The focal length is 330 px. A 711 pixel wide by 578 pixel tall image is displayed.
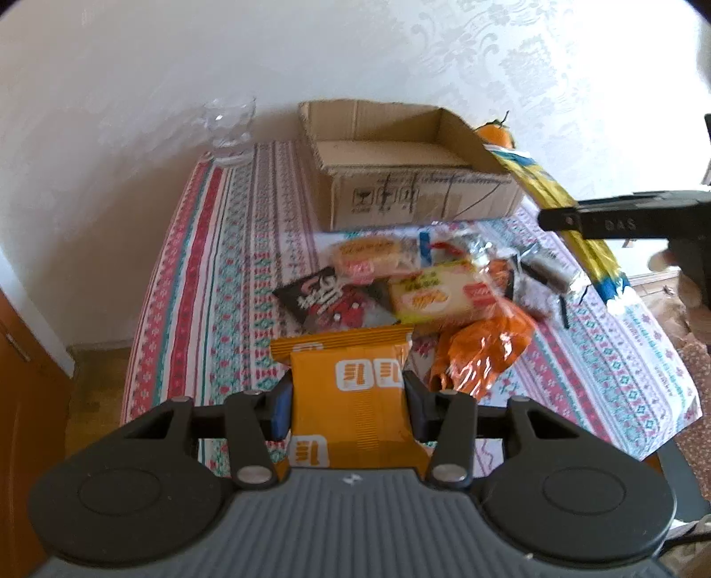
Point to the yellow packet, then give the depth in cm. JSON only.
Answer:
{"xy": [544, 186], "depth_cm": 24.2}

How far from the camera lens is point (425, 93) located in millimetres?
487

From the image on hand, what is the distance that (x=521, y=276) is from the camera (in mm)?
316

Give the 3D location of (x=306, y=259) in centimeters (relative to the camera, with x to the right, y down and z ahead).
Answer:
(-4.3, -3.6, 30.8)

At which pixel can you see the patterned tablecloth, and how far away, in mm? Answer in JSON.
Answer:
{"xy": [213, 267], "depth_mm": 292}

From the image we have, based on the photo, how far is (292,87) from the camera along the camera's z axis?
1.436 feet

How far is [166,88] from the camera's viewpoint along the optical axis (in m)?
0.376

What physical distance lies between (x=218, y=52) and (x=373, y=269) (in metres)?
0.420

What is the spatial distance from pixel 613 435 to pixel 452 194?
0.943ft

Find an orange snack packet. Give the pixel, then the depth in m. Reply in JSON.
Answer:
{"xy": [351, 396], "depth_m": 0.124}

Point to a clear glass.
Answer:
(229, 129)

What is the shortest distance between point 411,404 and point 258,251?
23.8 centimetres

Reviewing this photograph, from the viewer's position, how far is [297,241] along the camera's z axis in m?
0.327

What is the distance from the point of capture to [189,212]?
35.2cm

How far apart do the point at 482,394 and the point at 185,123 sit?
1.787ft

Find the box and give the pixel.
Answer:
(400, 169)

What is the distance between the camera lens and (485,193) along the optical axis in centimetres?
34.0

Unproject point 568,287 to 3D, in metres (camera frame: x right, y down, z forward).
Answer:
(0.229, -0.011, 0.296)

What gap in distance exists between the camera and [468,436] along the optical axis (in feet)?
0.240

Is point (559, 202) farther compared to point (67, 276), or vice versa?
point (67, 276)

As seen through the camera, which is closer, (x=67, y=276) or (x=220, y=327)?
(x=220, y=327)

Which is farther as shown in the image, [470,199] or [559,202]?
[470,199]
